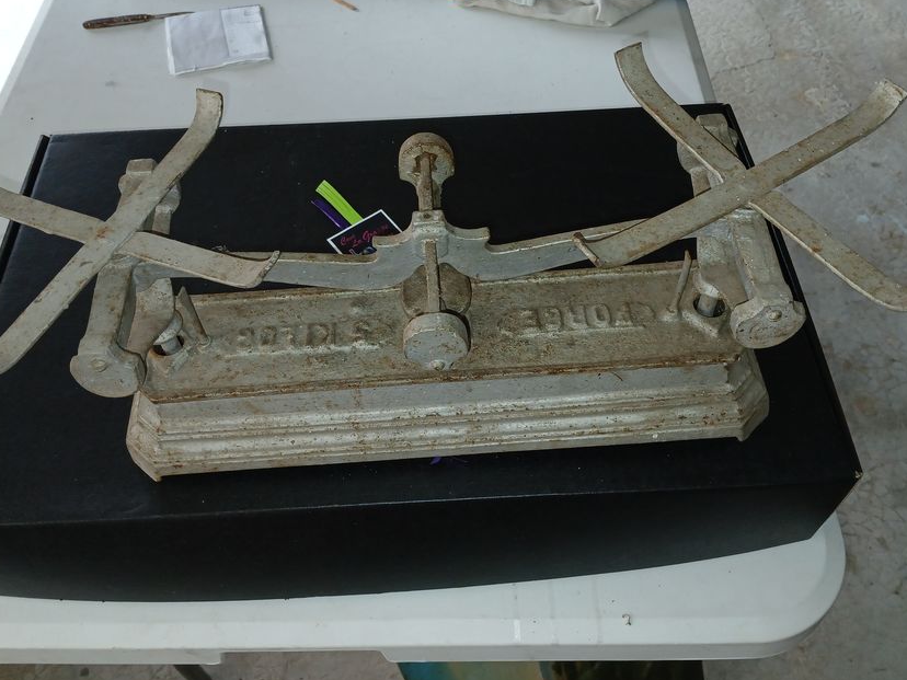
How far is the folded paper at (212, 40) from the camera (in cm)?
92.1
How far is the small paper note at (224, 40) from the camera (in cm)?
92.1
